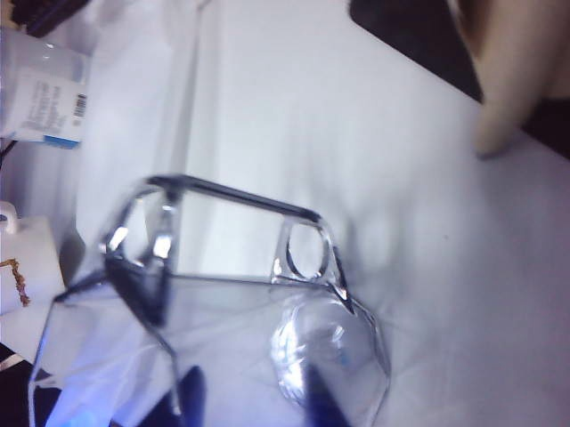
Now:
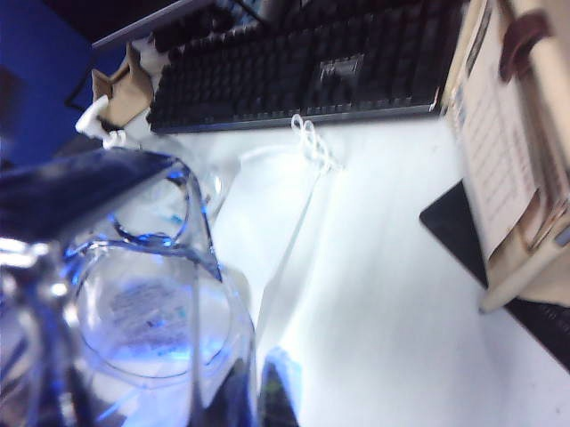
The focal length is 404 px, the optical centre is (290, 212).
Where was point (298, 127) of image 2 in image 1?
out of view
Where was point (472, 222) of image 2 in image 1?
out of view
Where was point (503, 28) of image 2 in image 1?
out of view
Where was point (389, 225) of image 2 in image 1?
[304, 47]
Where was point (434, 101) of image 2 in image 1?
out of view
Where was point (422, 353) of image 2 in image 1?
[383, 258]
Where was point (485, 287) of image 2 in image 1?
[480, 104]
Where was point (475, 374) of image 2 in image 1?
[479, 280]
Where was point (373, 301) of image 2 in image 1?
[299, 186]
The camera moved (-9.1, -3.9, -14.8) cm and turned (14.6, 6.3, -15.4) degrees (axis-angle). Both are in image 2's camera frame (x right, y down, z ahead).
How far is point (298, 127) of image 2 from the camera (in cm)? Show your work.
Same point in image 1: out of view, so can't triangulate
Depth ~ 44.9 cm
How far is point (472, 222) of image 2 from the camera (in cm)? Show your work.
Same point in image 1: out of view, so can't triangulate
Depth ~ 32.6 cm
